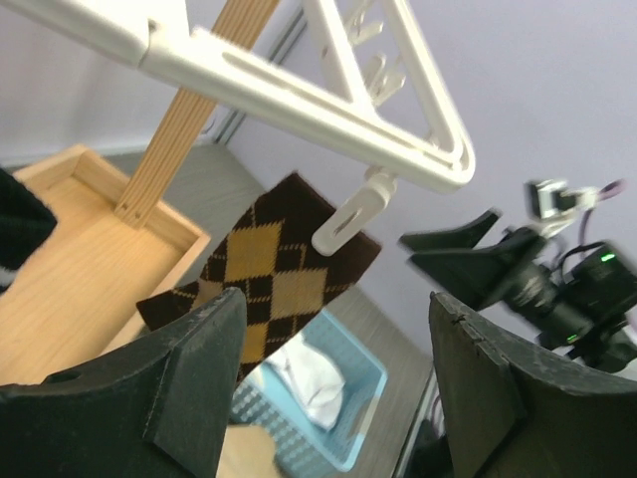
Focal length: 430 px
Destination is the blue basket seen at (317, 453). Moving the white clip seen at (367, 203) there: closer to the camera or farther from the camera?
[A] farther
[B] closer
A
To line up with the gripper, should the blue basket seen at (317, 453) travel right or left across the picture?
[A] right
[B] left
A
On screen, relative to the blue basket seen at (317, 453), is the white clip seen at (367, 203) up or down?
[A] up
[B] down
A
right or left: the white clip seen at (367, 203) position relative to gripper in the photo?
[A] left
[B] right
B
